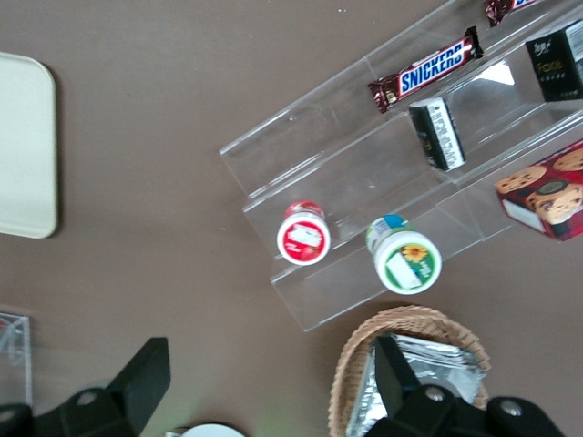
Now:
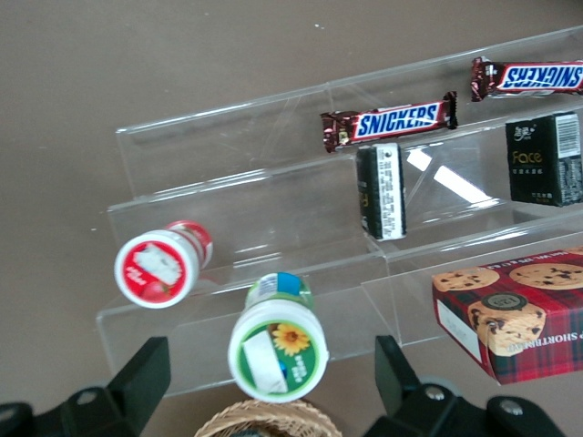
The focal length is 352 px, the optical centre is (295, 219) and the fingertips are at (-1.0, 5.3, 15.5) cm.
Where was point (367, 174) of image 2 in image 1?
[424, 126]
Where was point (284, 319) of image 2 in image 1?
[407, 242]
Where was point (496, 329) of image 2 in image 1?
[548, 207]
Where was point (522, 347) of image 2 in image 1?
[570, 213]
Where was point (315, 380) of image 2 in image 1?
[436, 272]
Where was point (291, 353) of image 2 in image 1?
[417, 261]
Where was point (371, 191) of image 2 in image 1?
[431, 138]
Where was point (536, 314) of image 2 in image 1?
[575, 190]
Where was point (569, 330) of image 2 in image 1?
out of view
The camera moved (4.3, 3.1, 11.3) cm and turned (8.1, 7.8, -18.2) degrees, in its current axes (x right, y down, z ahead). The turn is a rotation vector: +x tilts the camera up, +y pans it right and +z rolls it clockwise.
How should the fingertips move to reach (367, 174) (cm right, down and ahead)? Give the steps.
Match in image 1: (424, 126)
Lens distortion: small
Corrected for the turn = (424, 126) rotated by (-8.1, -7.8, 18.2) degrees = (384, 214)
Disparity in y = 214 - 174 = 40 px
Pixels from centre = 214 - 219 = -5 px
Depth = (focal length × move down - pixels from centre × move ahead) / disparity = (352 × 3.1 - (-5) × 11.3) / 40 = (1091.2 - (-56.5)) / 40 = 1147.7 / 40 = 28.7 cm
Right of the camera = (x - centre x) × depth / focal length = (367 - 295) × 28.7 / 352 = 5.9 cm
Down from the camera = (y - centre y) × depth / focal length = (174 - 219) × 28.7 / 352 = -3.7 cm
From the fingertips = (right, down, depth) - fingertips = (5.9, -3.7, 28.7) - (-1.0, 5.3, 15.5) = (6.9, -9.0, 13.2) cm
Between the fingers? no
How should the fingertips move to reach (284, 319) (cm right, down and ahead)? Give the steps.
Match in image 1: (407, 242)
Lens distortion: small
Corrected for the turn = (407, 242) rotated by (-8.1, -7.8, 18.2) degrees = (339, 317)
Disparity in x = 339 - 284 = 55 px
Pixels from centre = 339 - 295 = 44 px
Depth = (focal length × move right - pixels from centre × move ahead) / disparity = (352 × 4.3 - 44 × 11.3) / 55 = (1513.6 - 497.2) / 55 = 1016.4 / 55 = 18.5 cm
Right of the camera = (x - centre x) × depth / focal length = (284 - 295) × 18.5 / 352 = -0.6 cm
Down from the camera = (y - centre y) × depth / focal length = (319 - 219) × 18.5 / 352 = 5.3 cm
From the fingertips = (right, down, depth) - fingertips = (-0.6, 5.3, 18.5) - (-1.0, 5.3, 15.5) = (0.4, 0.0, 3.0) cm
Between the fingers? no
